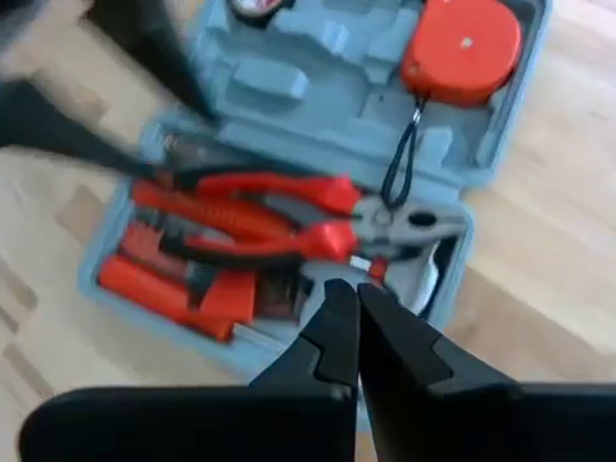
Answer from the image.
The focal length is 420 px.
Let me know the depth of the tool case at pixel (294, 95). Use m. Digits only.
0.255
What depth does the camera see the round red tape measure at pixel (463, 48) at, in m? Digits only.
0.222
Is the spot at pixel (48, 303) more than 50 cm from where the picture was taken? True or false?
False
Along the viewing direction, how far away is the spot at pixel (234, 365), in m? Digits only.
0.223
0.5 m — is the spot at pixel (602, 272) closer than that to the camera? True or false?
True
